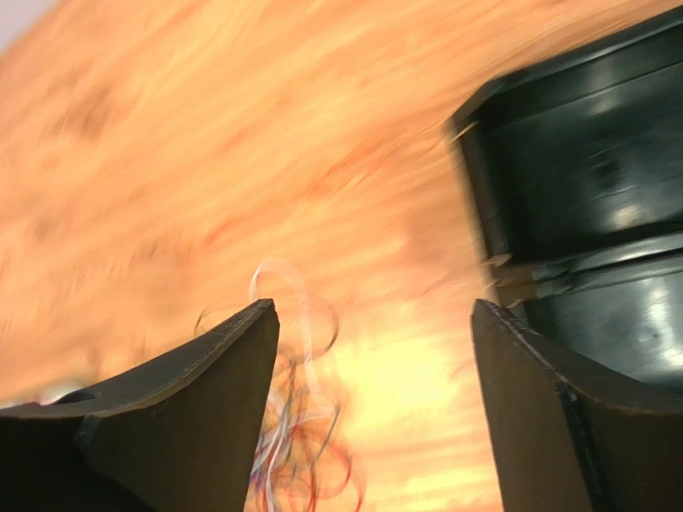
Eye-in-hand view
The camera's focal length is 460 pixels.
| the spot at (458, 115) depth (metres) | 0.302 |
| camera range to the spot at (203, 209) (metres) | 0.479 |
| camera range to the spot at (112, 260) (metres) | 0.550 |
